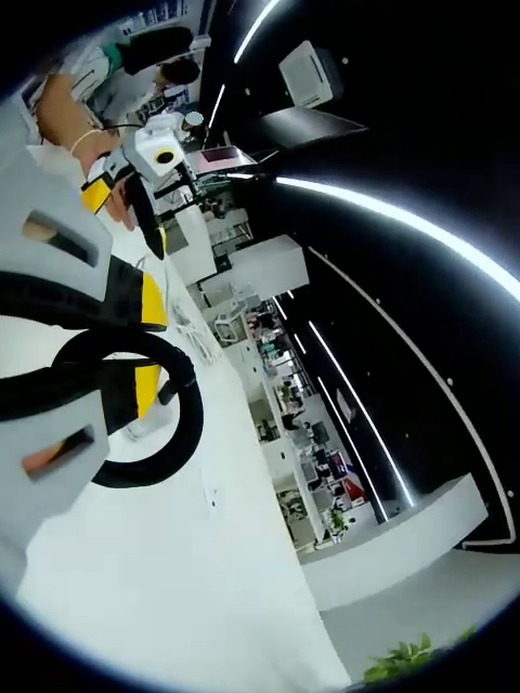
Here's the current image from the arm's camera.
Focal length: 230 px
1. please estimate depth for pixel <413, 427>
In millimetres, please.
2858 millimeters
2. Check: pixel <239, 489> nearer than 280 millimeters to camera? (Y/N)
N
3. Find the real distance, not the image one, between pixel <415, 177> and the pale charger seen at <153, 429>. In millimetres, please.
2517 millimeters
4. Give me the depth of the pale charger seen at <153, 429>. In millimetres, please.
286 millimeters
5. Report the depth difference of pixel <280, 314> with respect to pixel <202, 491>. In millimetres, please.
5260 millimeters
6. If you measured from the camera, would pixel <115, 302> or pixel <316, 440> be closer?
Pixel <115, 302>
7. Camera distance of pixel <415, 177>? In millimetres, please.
1304 millimeters
